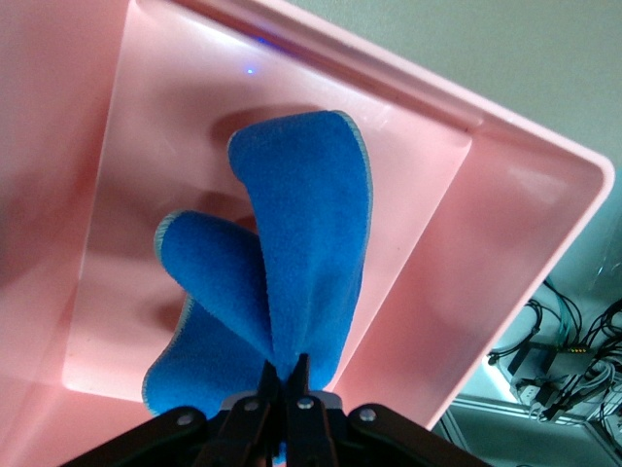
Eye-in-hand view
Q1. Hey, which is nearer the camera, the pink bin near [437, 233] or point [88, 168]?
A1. Point [88, 168] is in front.

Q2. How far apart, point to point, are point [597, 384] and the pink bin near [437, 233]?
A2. I'd say 151.8 cm.

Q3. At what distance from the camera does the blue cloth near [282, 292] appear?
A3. It's 14.6 cm away.

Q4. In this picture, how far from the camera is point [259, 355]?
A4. Point [259, 355] sits about 17.5 cm away.

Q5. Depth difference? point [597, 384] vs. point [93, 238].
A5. Point [597, 384] is farther by 108.8 cm.

